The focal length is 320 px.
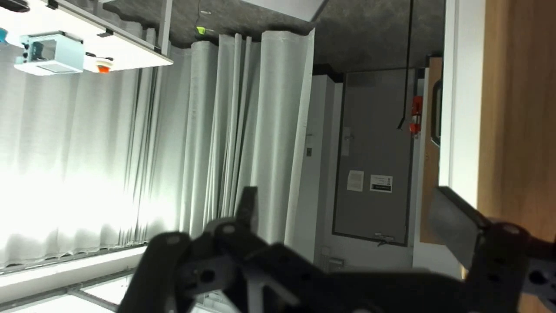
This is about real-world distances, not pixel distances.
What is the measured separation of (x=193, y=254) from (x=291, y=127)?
283.2cm

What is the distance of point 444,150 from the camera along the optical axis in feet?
4.440

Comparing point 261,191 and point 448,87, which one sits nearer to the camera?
point 448,87

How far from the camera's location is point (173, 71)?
341.1 cm

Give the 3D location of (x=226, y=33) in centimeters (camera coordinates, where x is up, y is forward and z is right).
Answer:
(122.8, 317.0, -52.0)

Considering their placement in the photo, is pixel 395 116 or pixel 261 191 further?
pixel 395 116

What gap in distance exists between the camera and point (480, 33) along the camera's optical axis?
1.355 m

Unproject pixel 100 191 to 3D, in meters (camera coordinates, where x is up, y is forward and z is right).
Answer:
(-0.297, 2.720, -1.524)

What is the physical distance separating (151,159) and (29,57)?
4.757ft

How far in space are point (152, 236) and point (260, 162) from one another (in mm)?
1353

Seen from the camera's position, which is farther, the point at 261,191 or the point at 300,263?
the point at 261,191

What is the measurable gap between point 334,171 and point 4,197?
2947 mm

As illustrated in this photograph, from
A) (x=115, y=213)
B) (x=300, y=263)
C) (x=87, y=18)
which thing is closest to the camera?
(x=300, y=263)

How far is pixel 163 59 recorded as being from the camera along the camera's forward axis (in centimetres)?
205.8

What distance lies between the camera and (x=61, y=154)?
2456 millimetres

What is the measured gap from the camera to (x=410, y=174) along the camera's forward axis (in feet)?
10.815

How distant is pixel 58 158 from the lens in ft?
8.019

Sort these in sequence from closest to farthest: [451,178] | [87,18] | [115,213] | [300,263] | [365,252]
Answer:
[300,263], [451,178], [87,18], [115,213], [365,252]

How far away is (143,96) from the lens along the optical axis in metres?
3.080

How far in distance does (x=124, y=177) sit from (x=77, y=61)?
4.295ft

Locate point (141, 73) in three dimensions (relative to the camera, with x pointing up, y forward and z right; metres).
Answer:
(0.804, 3.072, -1.328)

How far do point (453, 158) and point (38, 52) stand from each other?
2278mm

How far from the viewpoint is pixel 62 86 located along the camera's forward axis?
8.159ft
